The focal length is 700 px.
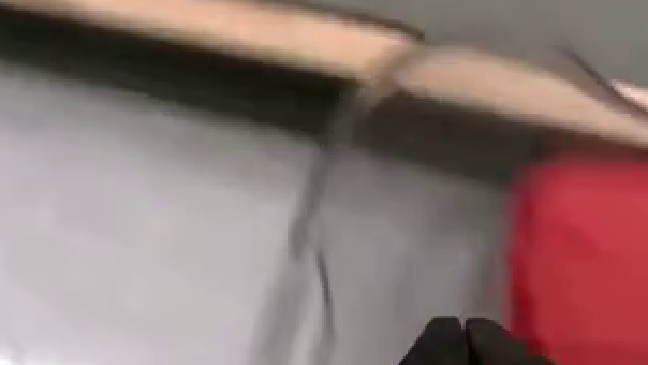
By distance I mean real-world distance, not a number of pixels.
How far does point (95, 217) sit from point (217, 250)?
0.044m

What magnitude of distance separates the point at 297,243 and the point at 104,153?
0.074m

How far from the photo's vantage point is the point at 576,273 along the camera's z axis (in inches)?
5.28

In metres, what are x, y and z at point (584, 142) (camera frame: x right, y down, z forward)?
(0.082, -0.012, 0.211)

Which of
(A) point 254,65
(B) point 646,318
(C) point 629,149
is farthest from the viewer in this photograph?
(A) point 254,65

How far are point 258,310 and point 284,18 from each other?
99 millimetres

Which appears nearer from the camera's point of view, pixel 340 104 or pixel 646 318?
pixel 646 318

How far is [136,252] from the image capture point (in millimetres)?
236

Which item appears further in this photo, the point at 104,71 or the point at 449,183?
the point at 104,71

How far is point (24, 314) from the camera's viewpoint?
0.237 meters

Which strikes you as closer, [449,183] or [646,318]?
[646,318]

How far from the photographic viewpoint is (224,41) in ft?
0.769

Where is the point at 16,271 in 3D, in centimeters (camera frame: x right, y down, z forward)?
(-10.2, 3.0, 24.1)

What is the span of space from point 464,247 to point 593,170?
3.19 inches

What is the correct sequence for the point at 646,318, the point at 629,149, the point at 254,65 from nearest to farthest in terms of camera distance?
1. the point at 646,318
2. the point at 629,149
3. the point at 254,65

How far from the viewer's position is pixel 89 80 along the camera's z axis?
252mm

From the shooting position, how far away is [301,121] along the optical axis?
9.19 inches

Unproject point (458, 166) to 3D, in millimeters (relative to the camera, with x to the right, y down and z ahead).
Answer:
(44, -5, 223)

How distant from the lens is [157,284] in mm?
233

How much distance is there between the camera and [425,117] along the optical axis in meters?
0.223

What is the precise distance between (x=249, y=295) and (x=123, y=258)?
0.146 ft

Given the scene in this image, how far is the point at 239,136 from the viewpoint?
0.787 feet

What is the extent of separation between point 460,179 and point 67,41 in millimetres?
142
